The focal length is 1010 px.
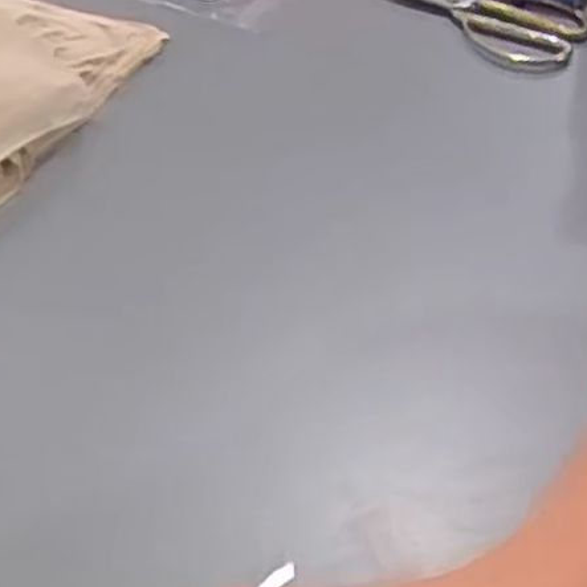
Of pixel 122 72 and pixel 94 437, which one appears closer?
pixel 94 437

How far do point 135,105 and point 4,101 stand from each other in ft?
0.272

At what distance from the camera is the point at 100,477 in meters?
0.489

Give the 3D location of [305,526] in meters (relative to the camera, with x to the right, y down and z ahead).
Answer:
(0.006, 0.103, 0.477)

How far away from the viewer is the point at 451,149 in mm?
608

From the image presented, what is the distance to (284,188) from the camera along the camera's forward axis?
1.941ft

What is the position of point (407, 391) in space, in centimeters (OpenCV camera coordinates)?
(5.6, 4.7, 50.5)

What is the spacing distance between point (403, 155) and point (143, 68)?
7.00 inches

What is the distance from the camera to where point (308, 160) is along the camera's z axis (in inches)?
24.01

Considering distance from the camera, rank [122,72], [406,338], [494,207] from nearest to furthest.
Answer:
[406,338], [494,207], [122,72]

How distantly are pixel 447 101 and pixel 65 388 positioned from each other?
29.7 centimetres

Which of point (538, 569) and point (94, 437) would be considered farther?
point (94, 437)

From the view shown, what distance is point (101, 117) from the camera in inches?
24.01

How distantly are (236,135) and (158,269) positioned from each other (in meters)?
0.114

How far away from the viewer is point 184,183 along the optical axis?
595 millimetres

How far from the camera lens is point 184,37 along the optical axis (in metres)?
0.675

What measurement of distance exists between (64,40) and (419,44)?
0.767ft

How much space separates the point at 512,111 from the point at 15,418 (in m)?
0.341

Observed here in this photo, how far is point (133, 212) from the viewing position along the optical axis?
57.4 centimetres

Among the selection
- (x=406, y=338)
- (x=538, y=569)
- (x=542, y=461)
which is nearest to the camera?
(x=538, y=569)

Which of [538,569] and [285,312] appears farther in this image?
[285,312]

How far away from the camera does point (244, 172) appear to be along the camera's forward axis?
599 millimetres

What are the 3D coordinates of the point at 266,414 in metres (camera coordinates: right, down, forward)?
(-0.012, 0.056, 0.500)
